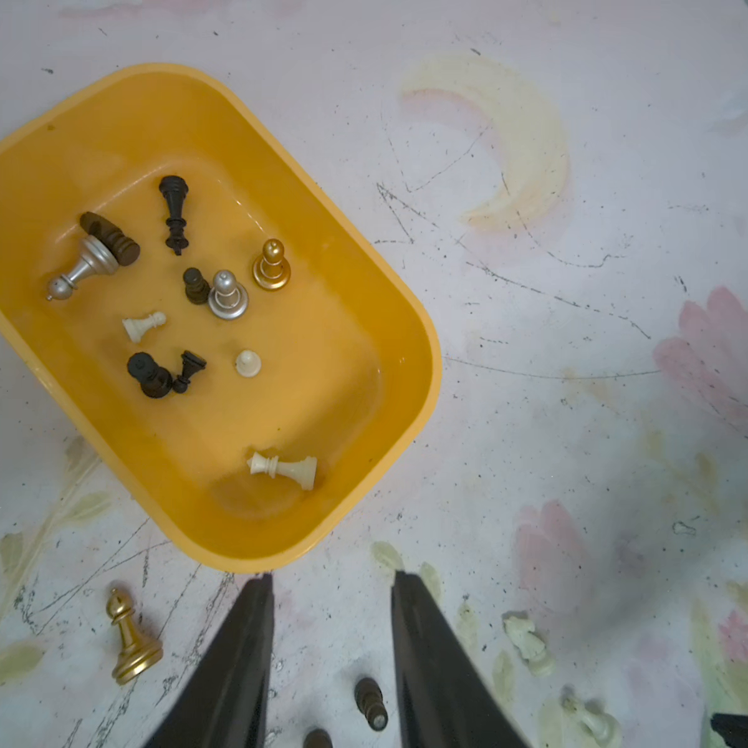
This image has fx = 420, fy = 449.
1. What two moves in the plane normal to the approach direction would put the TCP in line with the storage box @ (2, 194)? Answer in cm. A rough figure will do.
17 cm to the left; 6 cm up.
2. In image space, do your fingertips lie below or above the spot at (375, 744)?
Above.
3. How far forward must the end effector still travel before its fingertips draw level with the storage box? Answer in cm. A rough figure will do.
17 cm.
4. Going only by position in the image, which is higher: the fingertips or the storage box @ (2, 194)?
The storage box @ (2, 194).
